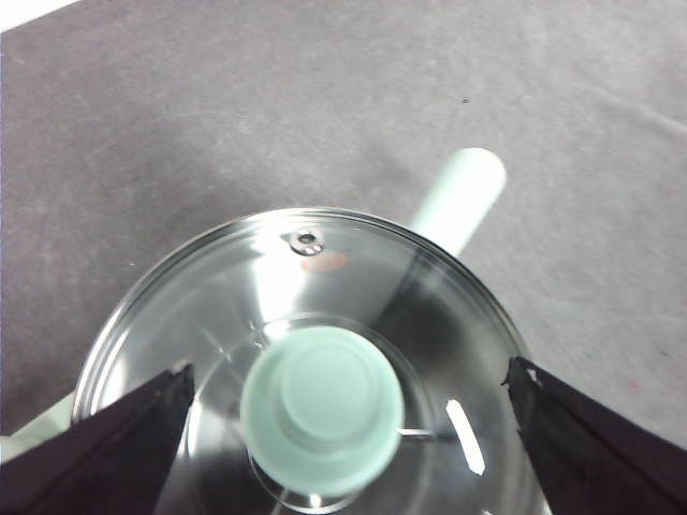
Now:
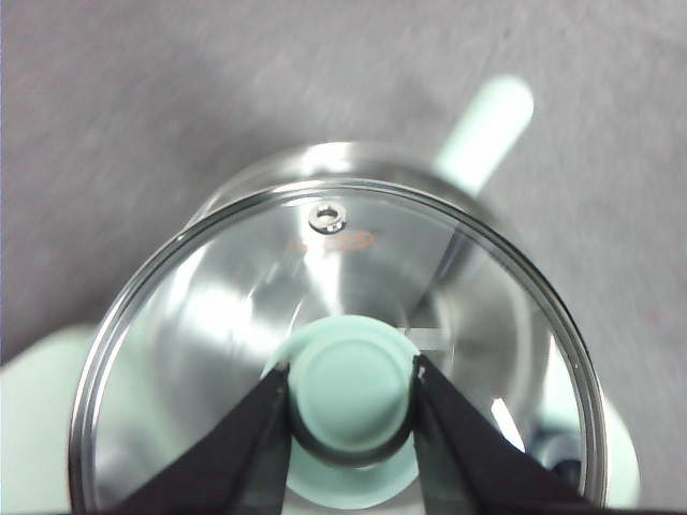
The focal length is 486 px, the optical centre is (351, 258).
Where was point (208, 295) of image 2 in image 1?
hidden
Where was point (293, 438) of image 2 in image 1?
moved
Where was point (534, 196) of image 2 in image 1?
[501, 260]
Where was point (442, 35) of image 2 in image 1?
[404, 104]
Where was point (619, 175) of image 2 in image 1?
[584, 237]
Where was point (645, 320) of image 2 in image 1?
[623, 386]
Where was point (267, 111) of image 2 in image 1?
[228, 176]
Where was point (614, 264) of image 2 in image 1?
[586, 328]
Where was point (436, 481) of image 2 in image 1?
on the gripper
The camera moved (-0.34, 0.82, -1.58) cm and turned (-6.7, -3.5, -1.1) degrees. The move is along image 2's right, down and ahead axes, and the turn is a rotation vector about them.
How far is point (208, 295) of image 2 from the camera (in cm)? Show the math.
Same point in image 1: hidden, so can't triangulate
Estimated depth ~ 17.2 cm
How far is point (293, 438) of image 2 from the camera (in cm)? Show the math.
Same point in image 1: it moved, so can't triangulate
Estimated depth ~ 11.4 cm
